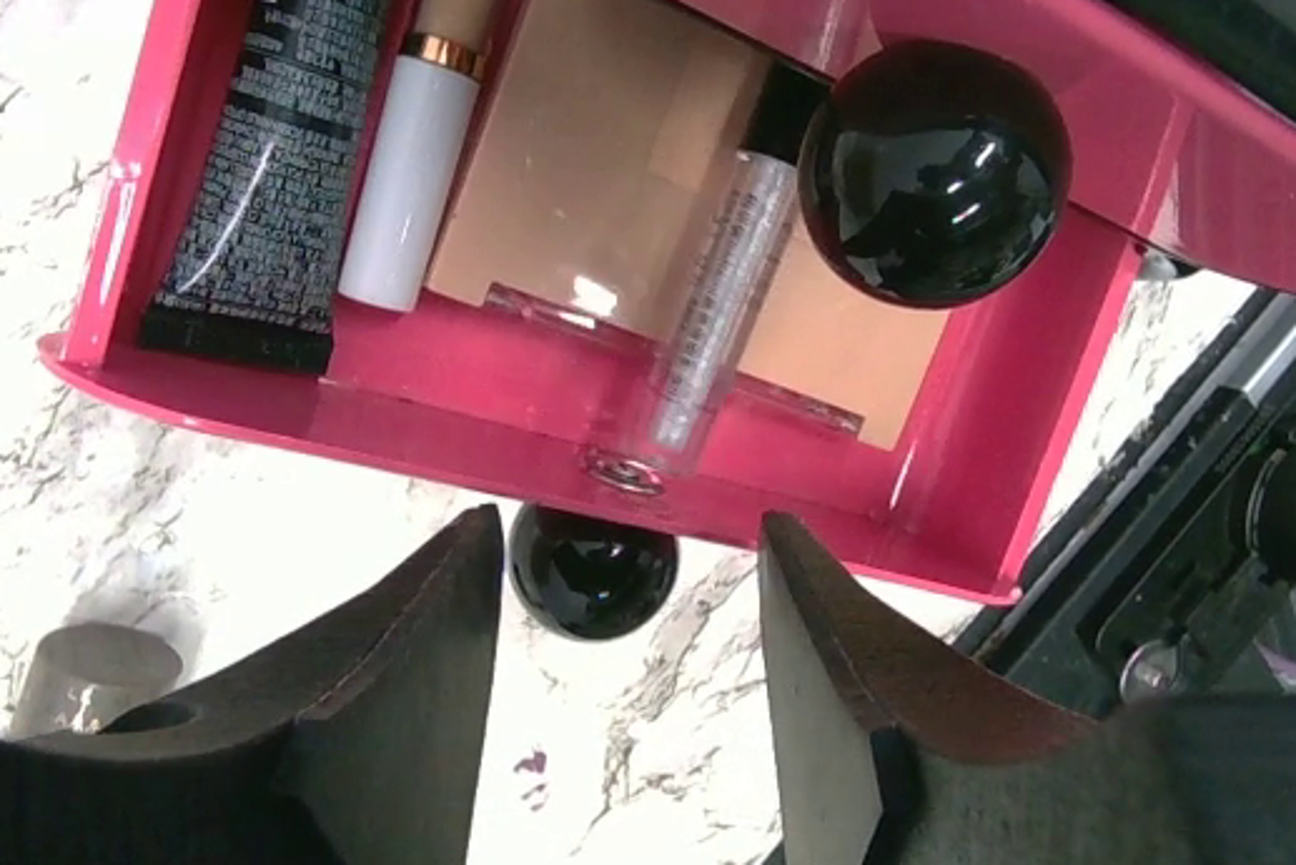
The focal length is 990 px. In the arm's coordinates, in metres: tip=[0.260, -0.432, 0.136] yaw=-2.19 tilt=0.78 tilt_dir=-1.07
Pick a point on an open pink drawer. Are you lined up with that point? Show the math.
Open pink drawer: pixel (495, 432)
Where the gripper would land if lowered straight down: (588, 495)
Gap right in the image ≈ -0.012 m
Gap up in the image ≈ 0.008 m
Image right, in the arm's axes = (cos(yaw), sin(yaw)) = (cos(-2.19), sin(-2.19)) = (-0.580, -0.814)
Image up, in the arm's axes = (-sin(yaw), cos(yaw)) = (0.814, -0.580)
Move = gap right × image right + gap up × image up = -0.012 × (-0.580, -0.814) + 0.008 × (0.814, -0.580) = (0.013, 0.005) m
Goal = tip + move = (0.260, -0.432) + (0.013, 0.005) = (0.273, -0.427) m
Distance to move = √(0.013² + 0.005²) = 0.014 m
Lined up (within 0.02 m)? 0.014 < 0.02, so yes
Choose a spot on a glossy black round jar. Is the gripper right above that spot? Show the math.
Glossy black round jar: pixel (936, 174)
Where the gripper would land if lowered straight down: (588, 495)
Gap right in the image ≈ 0.018 m
Gap up in the image ≈ 0.051 m
Image right, in the arm's axes = (cos(yaw), sin(yaw)) = (cos(-2.19), sin(-2.19)) = (-0.580, -0.814)
Image up, in the arm's axes = (-sin(yaw), cos(yaw)) = (0.814, -0.580)
Move = gap right × image right + gap up × image up = 0.018 × (-0.580, -0.814) + 0.051 × (0.814, -0.580) = (0.031, -0.044) m
Goal = tip + move = (0.260, -0.432) + (0.031, -0.044) = (0.291, -0.476) m
Distance to move = √(0.031² + (-0.044)²) = 0.054 m
Lined up (within 0.02 m)? 0.054 ≥ 0.02, so no
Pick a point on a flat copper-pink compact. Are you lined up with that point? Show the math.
Flat copper-pink compact: pixel (595, 144)
Where the gripper would land if lowered straight down: (588, 495)
Gap right in the image ≈ 0.005 m
Gap up in the image ≈ 0.059 m
Image right, in the arm's axes = (cos(yaw), sin(yaw)) = (cos(-2.19), sin(-2.19)) = (-0.580, -0.814)
Image up, in the arm's axes = (-sin(yaw), cos(yaw)) = (0.814, -0.580)
Move = gap right × image right + gap up × image up = 0.005 × (-0.580, -0.814) + 0.059 × (0.814, -0.580) = (0.045, -0.038) m
Goal = tip + move = (0.260, -0.432) + (0.045, -0.038) = (0.305, -0.470) m
Distance to move = √(0.045² + (-0.038)²) = 0.059 m
Lined up (within 0.02 m)? 0.059 ≥ 0.02, so no
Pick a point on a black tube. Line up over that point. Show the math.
Black tube: pixel (279, 121)
Where the gripper would land if lowered straight down: (588, 495)
Gap right in the image ≈ -0.045 m
Gap up in the image ≈ 0.060 m
Image right, in the arm's axes = (cos(yaw), sin(yaw)) = (cos(-2.19), sin(-2.19)) = (-0.580, -0.814)
Image up, in the arm's axes = (-sin(yaw), cos(yaw)) = (0.814, -0.580)
Move = gap right × image right + gap up × image up = -0.045 × (-0.580, -0.814) + 0.060 × (0.814, -0.580) = (0.075, 0.002) m
Goal = tip + move = (0.260, -0.432) + (0.075, 0.002) = (0.335, -0.430) m
Distance to move = √(0.075² + 0.002²) = 0.075 m
Lined up already (within 0.02 m)? 0.075 ≥ 0.02, so no
